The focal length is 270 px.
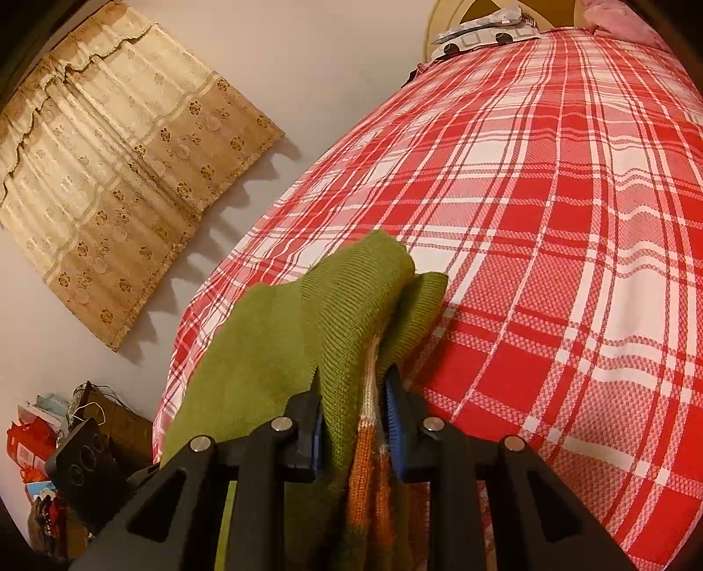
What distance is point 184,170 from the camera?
100.2cm

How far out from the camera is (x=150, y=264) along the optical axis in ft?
3.38

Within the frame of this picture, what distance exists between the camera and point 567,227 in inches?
5.21

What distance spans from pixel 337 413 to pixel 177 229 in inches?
52.38

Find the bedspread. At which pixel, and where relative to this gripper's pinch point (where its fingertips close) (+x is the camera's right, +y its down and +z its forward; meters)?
[570,219], offset (0.145, -0.093, 0.004)

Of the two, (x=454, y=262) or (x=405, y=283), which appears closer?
(x=405, y=283)

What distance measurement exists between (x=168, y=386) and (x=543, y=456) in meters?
0.57

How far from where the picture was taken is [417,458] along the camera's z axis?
6.5cm

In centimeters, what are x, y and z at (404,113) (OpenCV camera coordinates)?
(11.2, -42.6, 49.2)

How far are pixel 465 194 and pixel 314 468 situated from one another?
0.23 m

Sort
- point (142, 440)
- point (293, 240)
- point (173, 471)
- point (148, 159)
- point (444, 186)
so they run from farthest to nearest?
point (142, 440) → point (148, 159) → point (293, 240) → point (444, 186) → point (173, 471)

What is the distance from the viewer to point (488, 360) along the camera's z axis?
127 millimetres

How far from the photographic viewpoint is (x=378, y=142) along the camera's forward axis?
44.3 centimetres

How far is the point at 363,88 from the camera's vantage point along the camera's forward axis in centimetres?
147.9

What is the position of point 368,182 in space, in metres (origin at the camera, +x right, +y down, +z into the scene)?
(0.020, -0.168, 0.350)

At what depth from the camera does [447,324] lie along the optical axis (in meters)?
0.16

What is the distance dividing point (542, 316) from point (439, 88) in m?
0.69

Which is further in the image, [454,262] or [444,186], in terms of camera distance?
[444,186]
